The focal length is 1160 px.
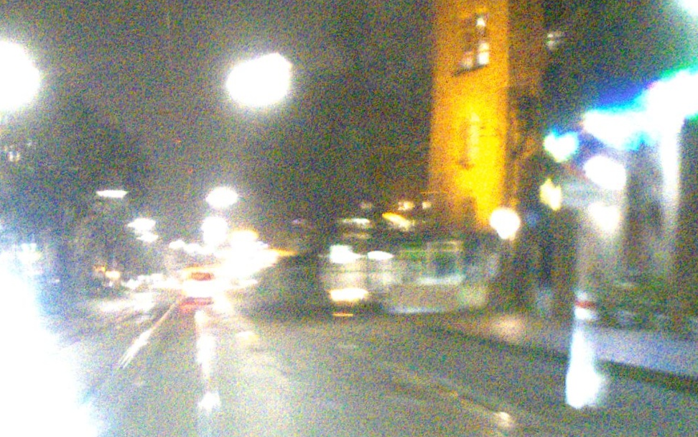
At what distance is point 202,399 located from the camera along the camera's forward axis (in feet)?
46.8

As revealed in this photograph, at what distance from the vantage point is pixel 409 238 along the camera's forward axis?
4748 centimetres

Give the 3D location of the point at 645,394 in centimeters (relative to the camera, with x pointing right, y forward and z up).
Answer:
(384, 1547, -219)

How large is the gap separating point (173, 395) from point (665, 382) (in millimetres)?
6803

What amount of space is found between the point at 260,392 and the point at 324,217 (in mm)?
50920

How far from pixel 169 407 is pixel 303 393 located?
8.92 ft

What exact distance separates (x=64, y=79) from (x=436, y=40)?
25819 mm

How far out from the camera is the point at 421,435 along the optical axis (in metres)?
11.6

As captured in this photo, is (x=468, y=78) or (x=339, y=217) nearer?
(x=468, y=78)

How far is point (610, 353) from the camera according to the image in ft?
63.5

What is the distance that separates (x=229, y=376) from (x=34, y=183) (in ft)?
175

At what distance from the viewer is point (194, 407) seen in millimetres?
13261

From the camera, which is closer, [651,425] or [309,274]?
[651,425]

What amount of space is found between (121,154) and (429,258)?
96.9ft

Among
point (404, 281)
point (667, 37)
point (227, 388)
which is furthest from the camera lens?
point (404, 281)

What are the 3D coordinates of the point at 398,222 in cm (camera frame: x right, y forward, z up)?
(195, 4714, -17)

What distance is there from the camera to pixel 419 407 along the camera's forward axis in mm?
14623

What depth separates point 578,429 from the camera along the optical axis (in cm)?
1255

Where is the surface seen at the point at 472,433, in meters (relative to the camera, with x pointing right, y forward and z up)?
(1.28, 12.21, -2.14)

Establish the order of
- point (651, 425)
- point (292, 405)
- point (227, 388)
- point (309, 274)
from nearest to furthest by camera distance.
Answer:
1. point (651, 425)
2. point (292, 405)
3. point (227, 388)
4. point (309, 274)

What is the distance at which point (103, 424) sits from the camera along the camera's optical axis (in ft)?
39.0

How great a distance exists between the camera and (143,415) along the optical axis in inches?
482

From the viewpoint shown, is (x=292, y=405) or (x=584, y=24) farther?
(x=584, y=24)
